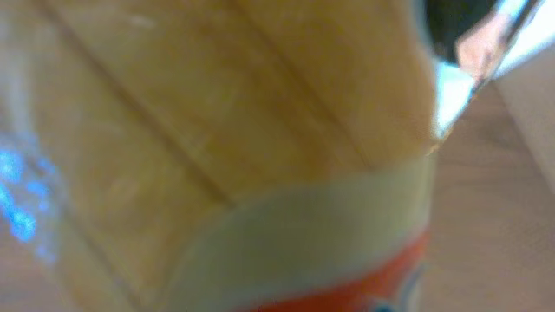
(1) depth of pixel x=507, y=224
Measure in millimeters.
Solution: 352 mm
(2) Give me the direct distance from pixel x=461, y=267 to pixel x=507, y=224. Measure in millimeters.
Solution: 98 mm
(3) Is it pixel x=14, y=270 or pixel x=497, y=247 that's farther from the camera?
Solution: Pixel x=497, y=247
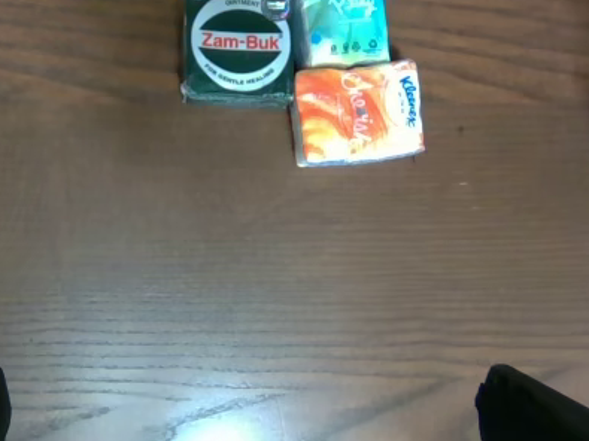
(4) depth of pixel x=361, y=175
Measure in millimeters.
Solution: 312 mm
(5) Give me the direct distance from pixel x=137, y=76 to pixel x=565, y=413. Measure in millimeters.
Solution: 267 mm
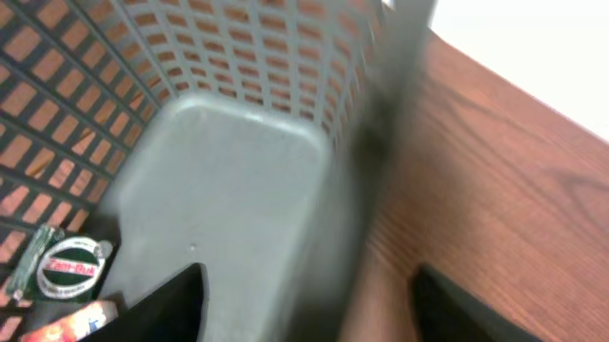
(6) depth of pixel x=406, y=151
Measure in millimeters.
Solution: 418 mm
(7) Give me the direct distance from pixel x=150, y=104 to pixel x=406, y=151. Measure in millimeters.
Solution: 326 mm
